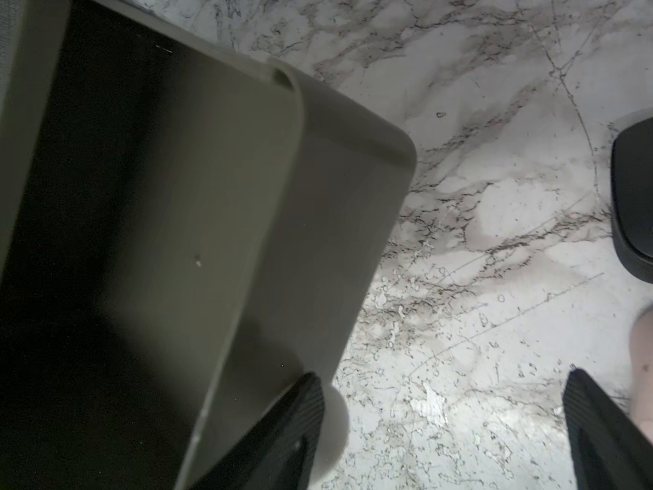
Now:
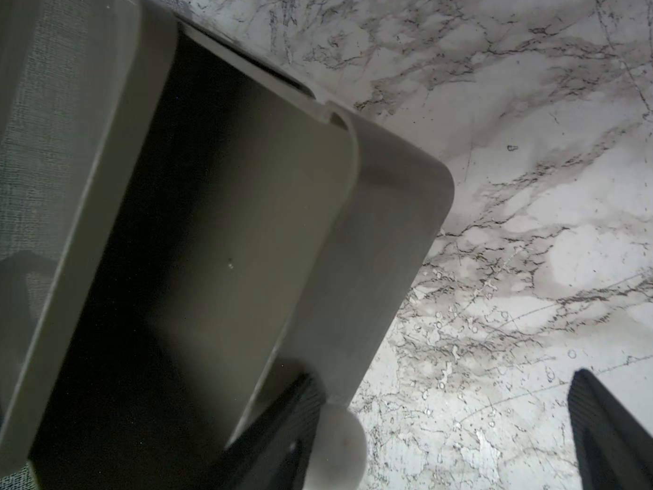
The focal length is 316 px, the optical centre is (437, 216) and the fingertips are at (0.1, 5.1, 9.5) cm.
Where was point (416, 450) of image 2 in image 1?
[371, 408]
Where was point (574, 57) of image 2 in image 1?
[490, 25]
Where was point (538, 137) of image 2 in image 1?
[462, 102]
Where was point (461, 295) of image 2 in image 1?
[403, 258]
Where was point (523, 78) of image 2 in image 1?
[447, 48]
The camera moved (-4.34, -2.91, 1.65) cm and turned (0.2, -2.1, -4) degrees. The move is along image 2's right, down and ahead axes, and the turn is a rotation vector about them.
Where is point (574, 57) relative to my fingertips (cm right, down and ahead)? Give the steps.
Same point in image 1: (490, 25)
Lens distortion: small
Corrected for the turn = (490, 25) rotated by (-0.2, 2.1, 4) degrees = (515, 30)
Disparity in x = 515 - 574 = -59 px
Pixels from centre = 515 - 437 = 78 px
Depth = (focal length * move right - pixels from centre * move ahead) / disparity = (316 * (-4.34) - 78 * 1.65) / (-59) = (-1371.44 - 128.7) / (-59) = -1500.14 / (-59) = 25.4 cm
Right of the camera ~ 11.1 cm
Down from the camera ~ -11.9 cm
From the fingertips = (right, down, depth) - fingertips = (11.1, -11.9, 25.4) - (0.1, 5.1, 9.5) = (11.0, -17.0, 15.9) cm
Would closing now pinch that exact spot? no
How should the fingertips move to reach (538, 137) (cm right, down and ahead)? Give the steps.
Same point in image 1: (462, 102)
Lens distortion: small
Corrected for the turn = (462, 102) rotated by (-0.2, 2.1, 4) degrees = (482, 105)
Disparity in x = 482 - 538 = -56 px
Pixels from centre = 482 - 437 = 45 px
Depth = (focal length * move right - pixels from centre * move ahead) / disparity = (316 * (-4.34) - 45 * 1.65) / (-56) = (-1371.44 - 74.25) / (-56) = -1445.69 / (-56) = 25.8 cm
Right of the camera ~ 8.2 cm
Down from the camera ~ -6.0 cm
From the fingertips = (right, down, depth) - fingertips = (8.2, -6.0, 25.8) - (0.1, 5.1, 9.5) = (8.1, -11.1, 16.3) cm
Would closing now pinch that exact spot? no
